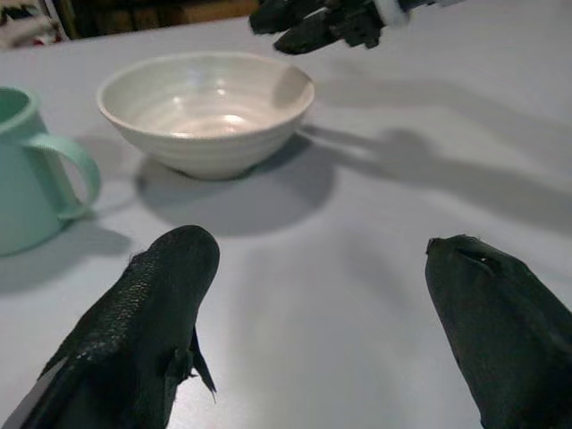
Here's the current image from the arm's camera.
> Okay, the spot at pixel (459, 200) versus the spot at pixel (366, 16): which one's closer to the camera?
spot at pixel (366, 16)
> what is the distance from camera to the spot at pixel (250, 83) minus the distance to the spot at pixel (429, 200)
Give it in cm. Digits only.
4.6
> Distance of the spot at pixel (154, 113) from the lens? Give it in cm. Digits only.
30.2
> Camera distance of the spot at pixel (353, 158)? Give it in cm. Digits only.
31.3
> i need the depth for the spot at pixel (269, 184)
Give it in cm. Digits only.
28.1
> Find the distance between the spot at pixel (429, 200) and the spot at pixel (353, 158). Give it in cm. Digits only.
7.3
